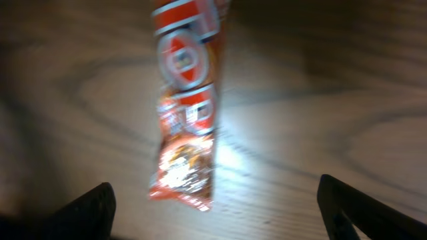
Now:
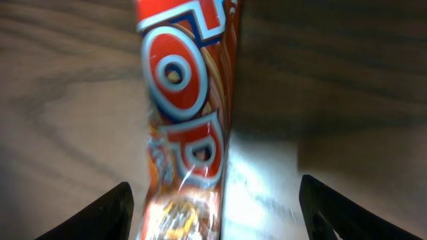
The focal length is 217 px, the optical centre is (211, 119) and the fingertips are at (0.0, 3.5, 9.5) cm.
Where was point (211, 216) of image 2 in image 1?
[207, 157]
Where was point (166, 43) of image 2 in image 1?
[178, 42]
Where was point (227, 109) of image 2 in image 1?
[220, 82]
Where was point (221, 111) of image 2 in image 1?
[217, 82]
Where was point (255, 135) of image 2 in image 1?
[239, 100]
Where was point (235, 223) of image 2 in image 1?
[224, 166]
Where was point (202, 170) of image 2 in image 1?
[203, 124]
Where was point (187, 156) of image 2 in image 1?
[191, 114]
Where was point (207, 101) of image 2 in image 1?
[208, 77]
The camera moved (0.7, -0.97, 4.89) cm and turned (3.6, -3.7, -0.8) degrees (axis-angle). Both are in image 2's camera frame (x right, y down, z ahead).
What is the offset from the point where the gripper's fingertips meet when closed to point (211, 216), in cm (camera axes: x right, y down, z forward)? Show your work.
In image 1: (207, 157)
Lens distortion: small
With the camera's turn undone = (207, 157) rotated by (-3.6, 3.7, 0.8) degrees = (220, 171)
Parallax in y = 171 - 216 = -45 px
Pixels from centre = 171 - 119 = 52 px
Depth = (focal length * move down - pixels from centre * move ahead) / parallax = (217 * (-0.97) - 52 * 4.89) / (-45) = (-210.49 - 254.28) / (-45) = -464.77 / (-45) = 10.3 cm
Right of the camera = (x - centre x) * depth / focal length = (211 - 211) * 10.3 / 217 = 0.0 cm
Down from the camera = (y - centre y) * depth / focal length = (216 - 119) * 10.3 / 217 = 4.6 cm
From the fingertips = (right, down, depth) - fingertips = (0.0, 4.6, 10.3) - (0.0, 3.5, 9.5) = (0.0, 1.1, 0.8) cm
If I closed now, would that point be between the fingertips? maybe
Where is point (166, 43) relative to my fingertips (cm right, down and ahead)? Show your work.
In image 1: (178, 42)
Lens distortion: small
With the camera's turn undone = (178, 42) rotated by (-3.6, 3.7, 0.8) degrees = (194, 57)
Parallax in x = 194 - 166 = 28 px
Pixels from centre = 194 - 211 = -17 px
Depth = (focal length * move right - pixels from centre * move ahead) / parallax = (217 * 0.7 - (-17) * 4.89) / 28 = (151.9 - (-83.13)) / 28 = 235.03 / 28 = 8.4 cm
Right of the camera = (x - centre x) * depth / focal length = (166 - 211) * 8.4 / 217 = -1.7 cm
Down from the camera = (y - centre y) * depth / focal length = (43 - 119) * 8.4 / 217 = -2.9 cm
From the fingertips = (right, down, depth) - fingertips = (-1.7, -2.9, 8.4) - (0.0, 3.5, 9.5) = (-1.7, -6.4, -1.1) cm
If I closed now, would that point be between the fingertips? no
